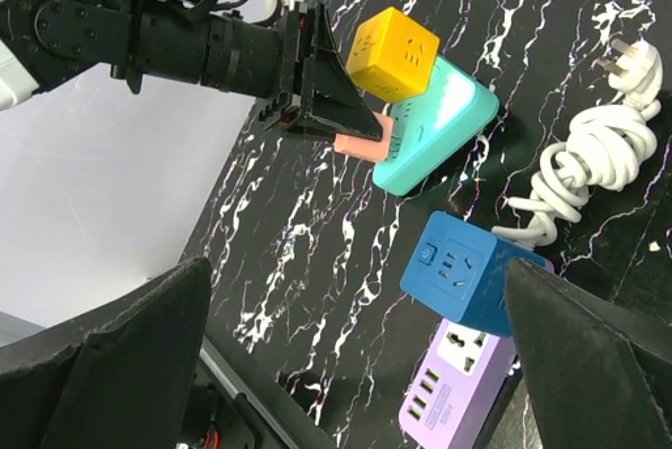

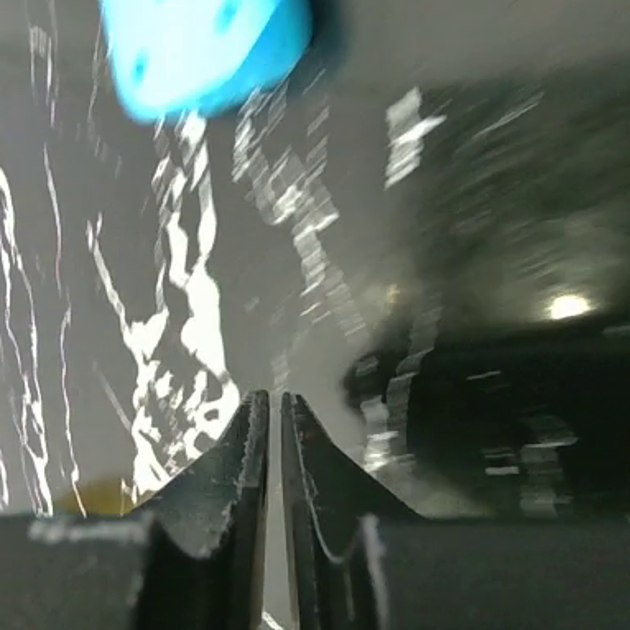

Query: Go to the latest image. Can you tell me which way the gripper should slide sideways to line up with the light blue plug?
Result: left
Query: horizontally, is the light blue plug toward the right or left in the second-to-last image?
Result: right
